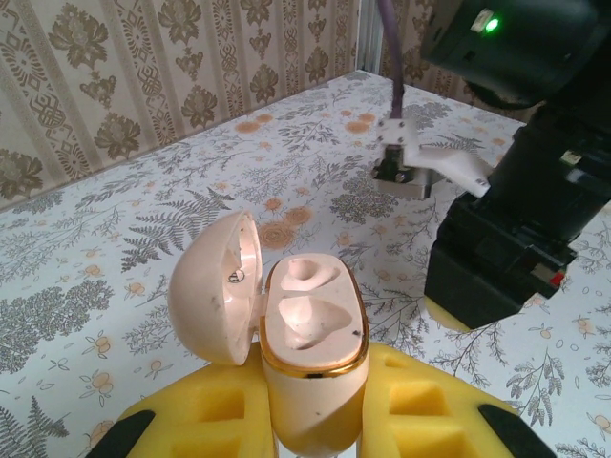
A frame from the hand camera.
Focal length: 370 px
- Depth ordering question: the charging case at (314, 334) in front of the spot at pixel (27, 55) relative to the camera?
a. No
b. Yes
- b
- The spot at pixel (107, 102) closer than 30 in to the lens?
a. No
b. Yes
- b
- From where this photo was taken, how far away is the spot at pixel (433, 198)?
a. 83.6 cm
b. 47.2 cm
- b
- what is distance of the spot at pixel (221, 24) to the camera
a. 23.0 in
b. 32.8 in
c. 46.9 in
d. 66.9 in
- a
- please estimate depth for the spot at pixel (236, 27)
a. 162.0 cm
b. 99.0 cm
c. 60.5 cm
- c
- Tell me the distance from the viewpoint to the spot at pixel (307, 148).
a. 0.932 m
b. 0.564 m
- b
